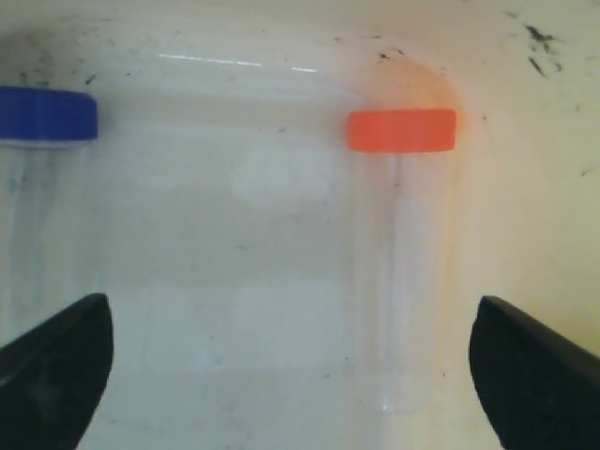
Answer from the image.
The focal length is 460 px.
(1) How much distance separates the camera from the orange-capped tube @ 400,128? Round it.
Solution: About 6in.
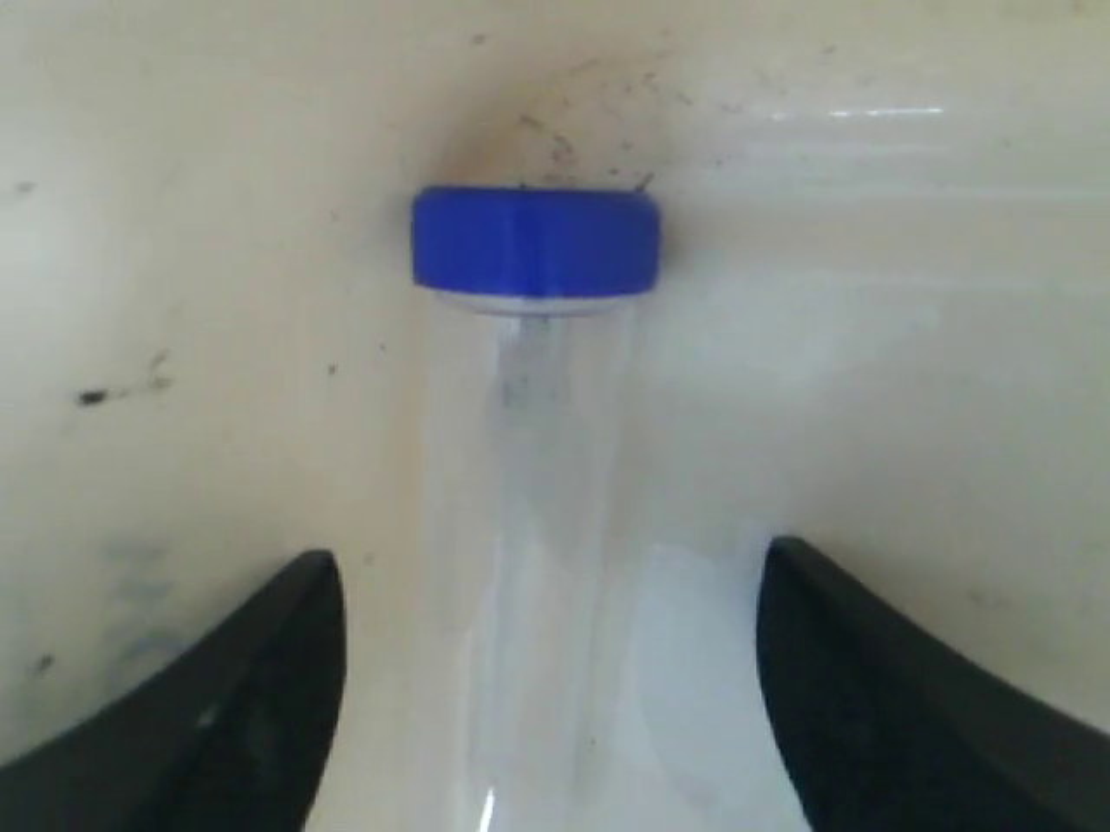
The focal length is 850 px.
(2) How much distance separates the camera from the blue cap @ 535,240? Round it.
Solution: About 4in.
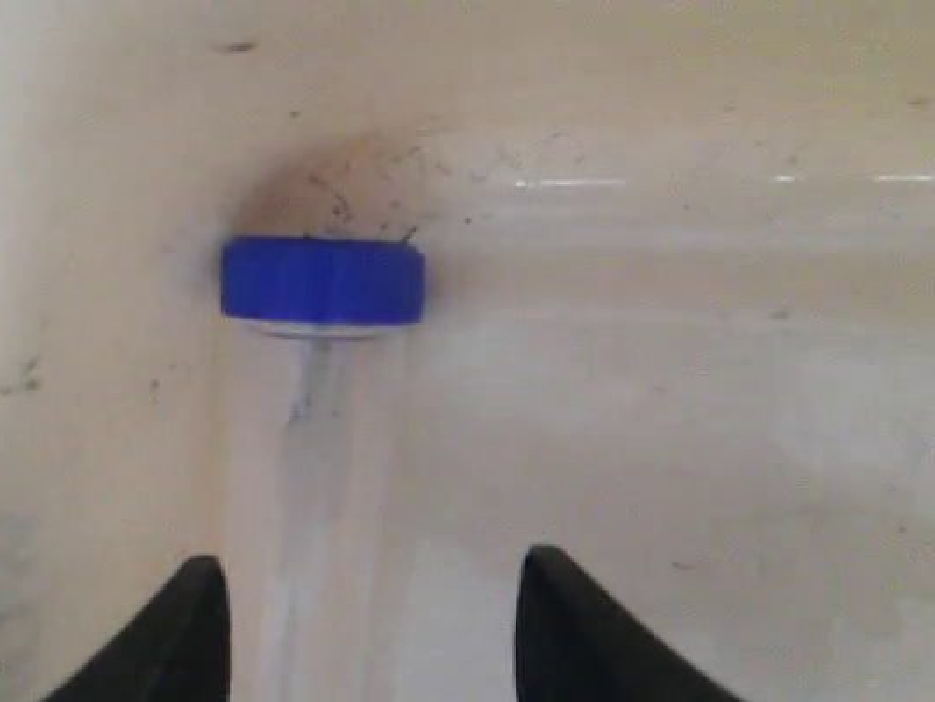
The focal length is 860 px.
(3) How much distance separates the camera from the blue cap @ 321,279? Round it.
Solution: About 5in.
